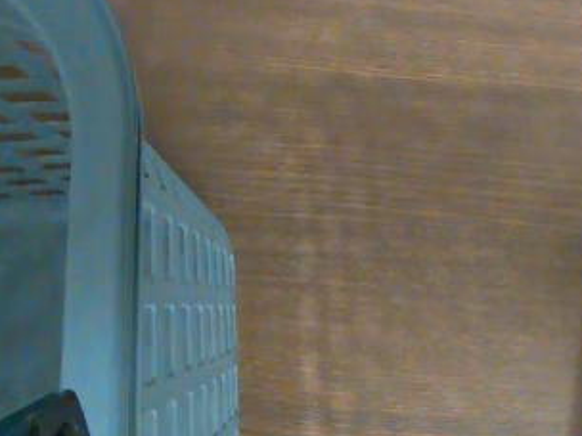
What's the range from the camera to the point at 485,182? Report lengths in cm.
about 42.3 centimeters
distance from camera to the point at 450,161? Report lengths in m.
about 0.430 meters
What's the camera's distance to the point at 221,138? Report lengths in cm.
about 46.5 centimeters
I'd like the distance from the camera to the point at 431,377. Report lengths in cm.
about 41.2 centimeters
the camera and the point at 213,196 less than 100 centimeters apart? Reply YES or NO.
YES
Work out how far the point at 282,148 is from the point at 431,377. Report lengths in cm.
about 19.2 centimeters
